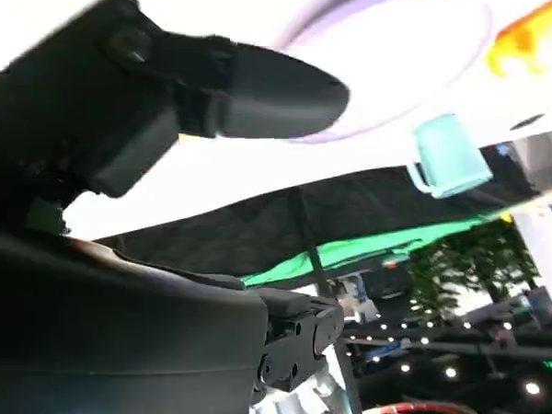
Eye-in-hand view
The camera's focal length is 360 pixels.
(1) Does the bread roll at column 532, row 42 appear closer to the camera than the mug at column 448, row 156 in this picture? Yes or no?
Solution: yes
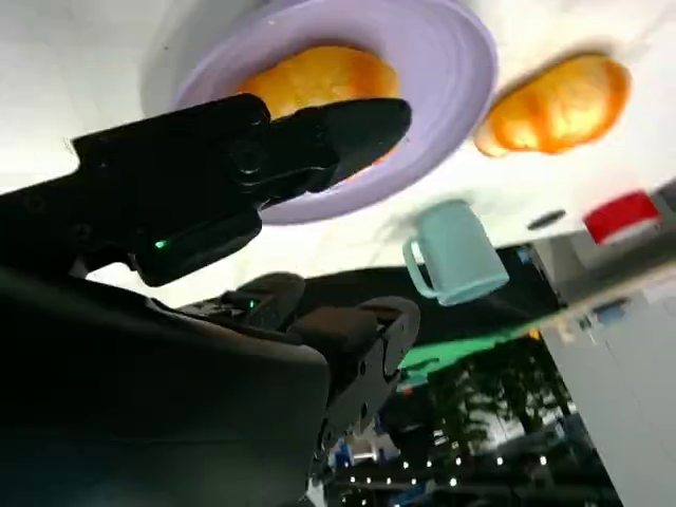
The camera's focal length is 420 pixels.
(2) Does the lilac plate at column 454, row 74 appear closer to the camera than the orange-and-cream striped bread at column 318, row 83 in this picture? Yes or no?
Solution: no
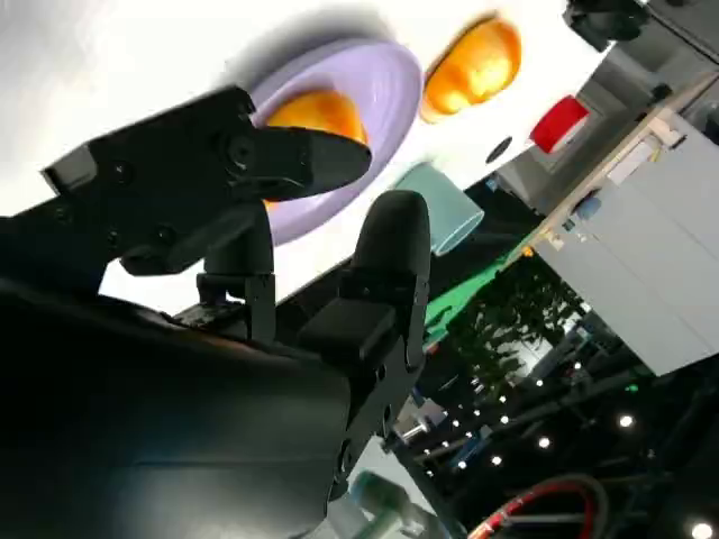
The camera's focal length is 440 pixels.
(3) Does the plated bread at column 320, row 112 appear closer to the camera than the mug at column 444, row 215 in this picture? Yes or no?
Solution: yes
